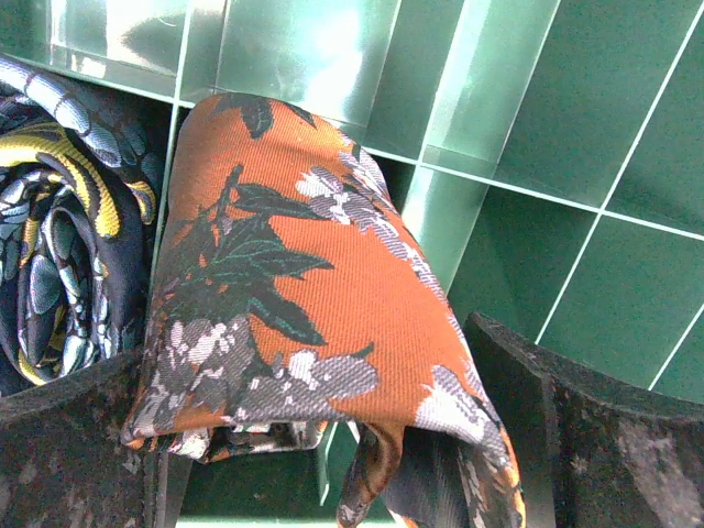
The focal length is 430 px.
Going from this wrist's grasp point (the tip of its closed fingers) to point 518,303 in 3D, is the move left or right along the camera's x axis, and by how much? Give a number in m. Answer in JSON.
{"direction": "right", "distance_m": 0.067}

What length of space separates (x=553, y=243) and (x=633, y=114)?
0.045 meters

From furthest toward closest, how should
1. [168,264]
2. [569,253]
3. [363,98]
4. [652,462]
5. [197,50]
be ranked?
[363,98]
[569,253]
[197,50]
[168,264]
[652,462]

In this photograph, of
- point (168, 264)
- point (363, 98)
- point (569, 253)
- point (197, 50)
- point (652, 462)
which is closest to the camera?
point (652, 462)

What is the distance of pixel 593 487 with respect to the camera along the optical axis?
0.068 m

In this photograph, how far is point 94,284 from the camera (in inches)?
4.80

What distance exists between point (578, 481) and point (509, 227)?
11.5 cm

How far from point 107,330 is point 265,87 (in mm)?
98

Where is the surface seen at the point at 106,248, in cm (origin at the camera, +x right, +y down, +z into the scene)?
(-5.5, -0.4, 9.4)

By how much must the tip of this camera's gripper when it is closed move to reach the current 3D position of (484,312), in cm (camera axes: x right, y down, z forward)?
(6.0, 0.0, 3.1)

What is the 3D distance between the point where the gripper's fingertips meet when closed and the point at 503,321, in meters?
0.067

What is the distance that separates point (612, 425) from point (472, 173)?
0.265 ft

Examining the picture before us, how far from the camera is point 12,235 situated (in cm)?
11.2

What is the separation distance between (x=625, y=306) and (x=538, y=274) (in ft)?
0.190

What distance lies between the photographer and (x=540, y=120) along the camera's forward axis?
16.2 centimetres

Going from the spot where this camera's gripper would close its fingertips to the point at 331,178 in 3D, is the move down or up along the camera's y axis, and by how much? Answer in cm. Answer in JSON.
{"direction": "up", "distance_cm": 3.7}

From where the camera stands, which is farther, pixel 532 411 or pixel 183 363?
pixel 532 411

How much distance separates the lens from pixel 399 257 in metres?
0.077

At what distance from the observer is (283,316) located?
0.064 m

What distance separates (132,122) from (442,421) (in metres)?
0.091

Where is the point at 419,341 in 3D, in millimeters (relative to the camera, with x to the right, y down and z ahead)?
(10, 11, 65)

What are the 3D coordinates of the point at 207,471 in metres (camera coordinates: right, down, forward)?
(-0.048, 0.067, 0.140)

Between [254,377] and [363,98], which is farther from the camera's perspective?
[363,98]

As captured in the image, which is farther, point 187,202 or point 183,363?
point 187,202

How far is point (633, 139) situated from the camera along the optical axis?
0.403 feet

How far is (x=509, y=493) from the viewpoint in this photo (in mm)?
69

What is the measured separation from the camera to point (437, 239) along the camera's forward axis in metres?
0.194
